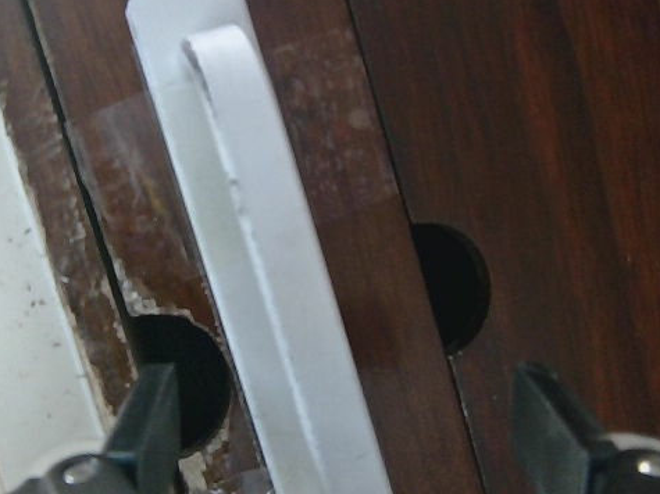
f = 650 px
Q1. Depth of the handle at (257, 274) from the viewer (cm)? Digits only.
A1. 13.6

Q2. the depth at pixel (214, 332) (cm)? Digits only.
A2. 16.7

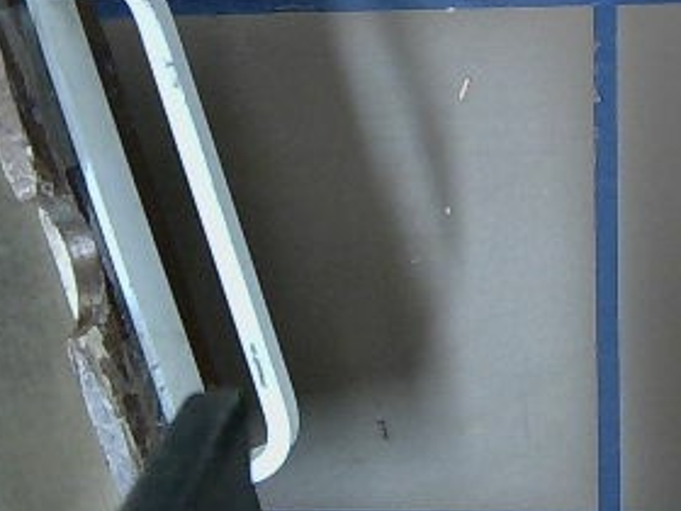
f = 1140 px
Q3. Depth of the handle at (217, 198) from the viewer (cm)? Digits only.
A3. 37.8

Q4. the depth at pixel (648, 395) (cm)? Digits only.
A4. 49.7

